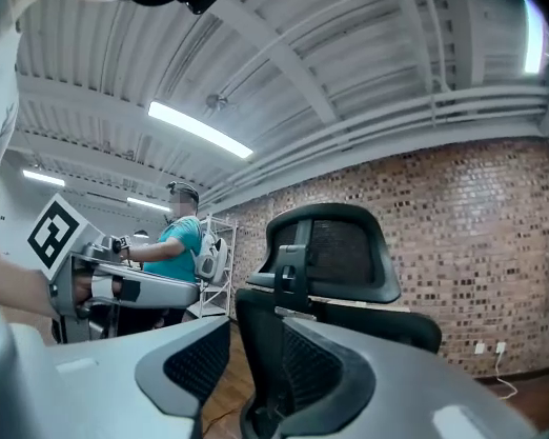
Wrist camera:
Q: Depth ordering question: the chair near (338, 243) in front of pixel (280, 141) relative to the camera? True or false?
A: true
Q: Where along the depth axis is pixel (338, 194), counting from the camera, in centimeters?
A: 196
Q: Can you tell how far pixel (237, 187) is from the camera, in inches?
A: 117
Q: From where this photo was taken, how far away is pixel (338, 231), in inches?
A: 12
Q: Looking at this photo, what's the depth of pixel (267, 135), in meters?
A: 2.24
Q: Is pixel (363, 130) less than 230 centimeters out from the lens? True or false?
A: true
